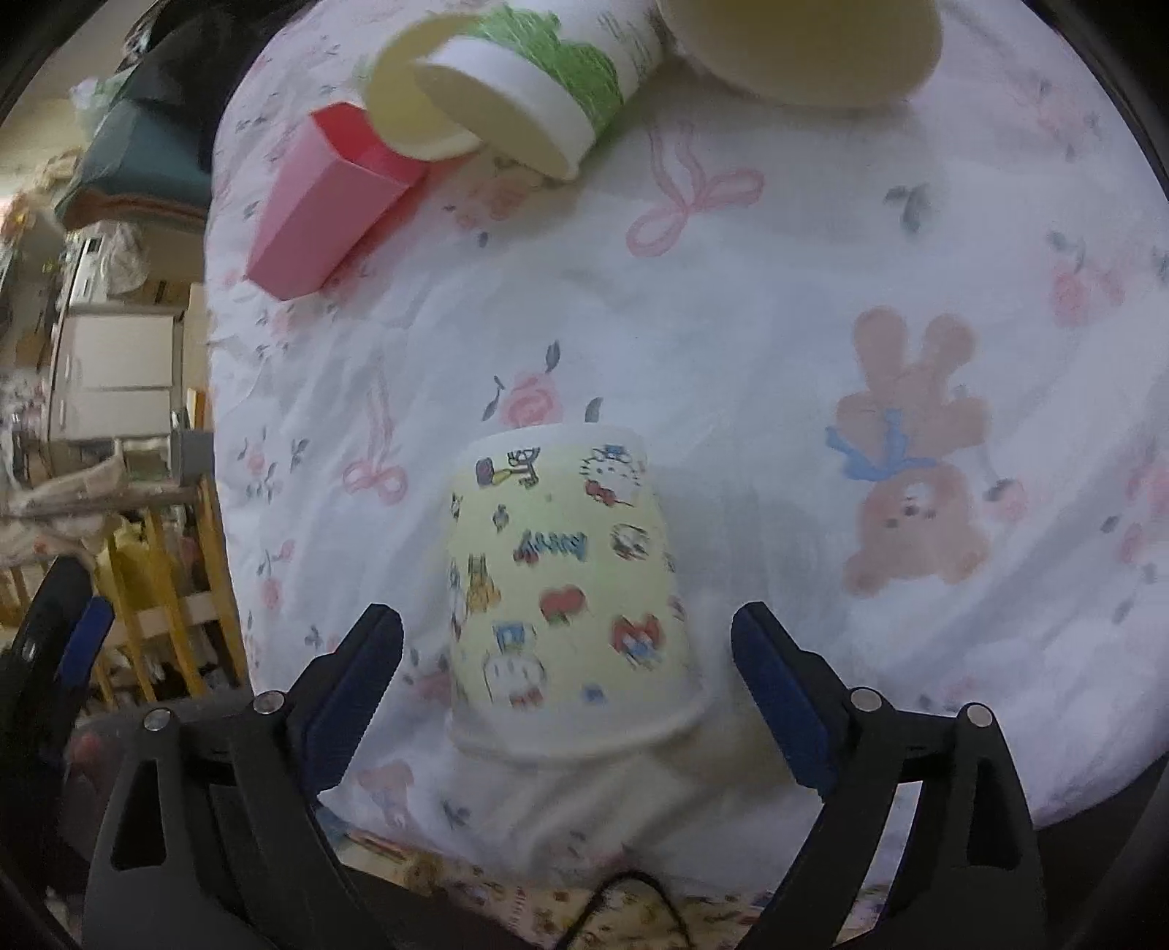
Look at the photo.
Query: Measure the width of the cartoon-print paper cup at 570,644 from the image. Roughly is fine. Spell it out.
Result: fifty-one millimetres
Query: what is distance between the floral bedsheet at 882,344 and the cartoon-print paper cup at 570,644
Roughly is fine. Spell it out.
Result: one hundred twelve millimetres
